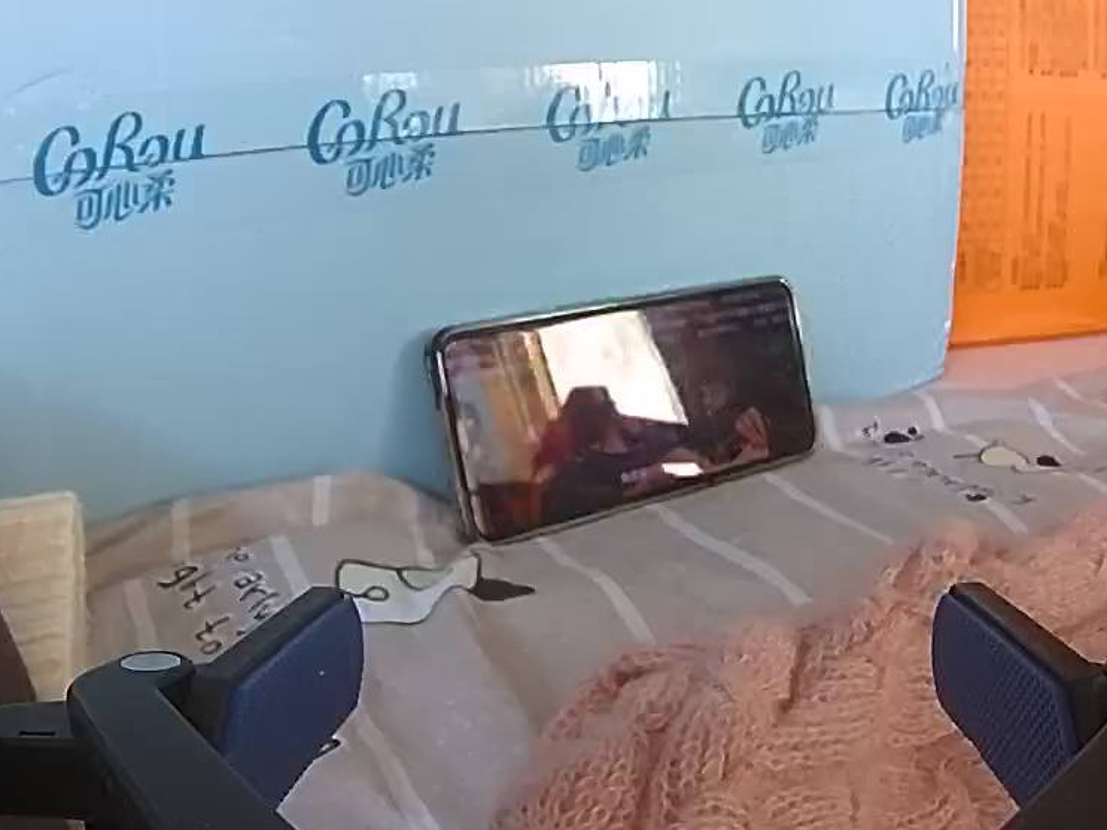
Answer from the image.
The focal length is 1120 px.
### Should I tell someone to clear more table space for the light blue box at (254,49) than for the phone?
Yes.

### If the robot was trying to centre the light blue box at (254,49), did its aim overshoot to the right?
Yes.

